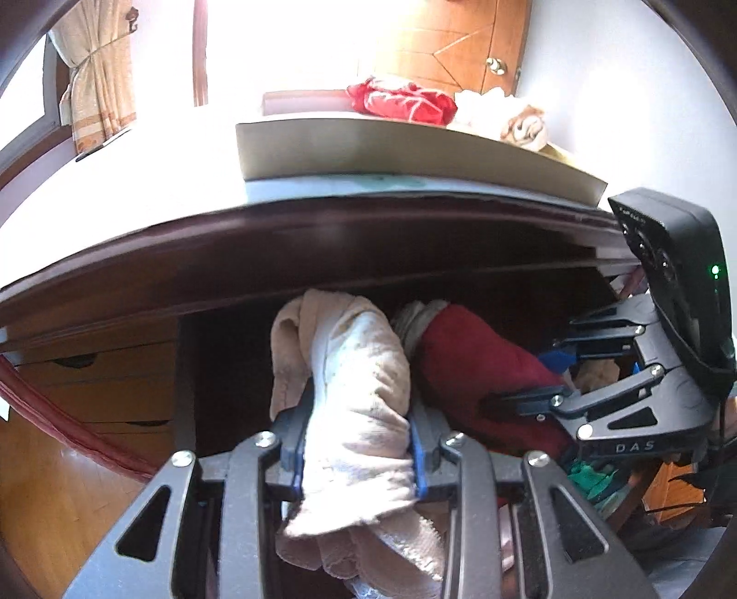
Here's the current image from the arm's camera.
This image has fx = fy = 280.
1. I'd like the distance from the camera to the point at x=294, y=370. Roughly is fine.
12 centimetres
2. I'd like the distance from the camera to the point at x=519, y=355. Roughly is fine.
14 centimetres
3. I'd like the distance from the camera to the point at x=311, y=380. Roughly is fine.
11 centimetres
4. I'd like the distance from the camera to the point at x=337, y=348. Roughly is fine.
11 centimetres
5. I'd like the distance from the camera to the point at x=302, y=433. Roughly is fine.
9 centimetres
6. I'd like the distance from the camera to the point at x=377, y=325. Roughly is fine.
11 centimetres
